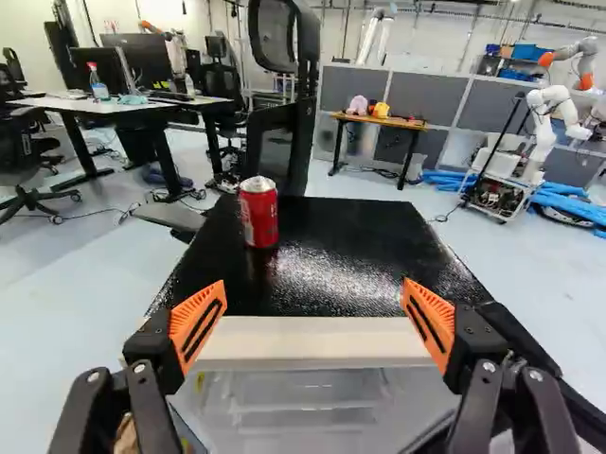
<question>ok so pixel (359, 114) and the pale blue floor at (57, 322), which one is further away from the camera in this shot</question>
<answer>pixel (359, 114)</answer>
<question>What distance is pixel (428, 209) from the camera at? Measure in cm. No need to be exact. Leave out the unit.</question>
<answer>240</answer>
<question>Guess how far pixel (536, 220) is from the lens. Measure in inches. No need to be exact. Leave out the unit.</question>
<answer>93</answer>
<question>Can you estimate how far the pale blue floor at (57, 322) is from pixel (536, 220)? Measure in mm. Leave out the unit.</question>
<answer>3894</answer>
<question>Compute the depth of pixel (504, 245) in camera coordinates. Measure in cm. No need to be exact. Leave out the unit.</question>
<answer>193</answer>
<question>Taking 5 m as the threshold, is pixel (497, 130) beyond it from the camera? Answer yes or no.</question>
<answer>no</answer>
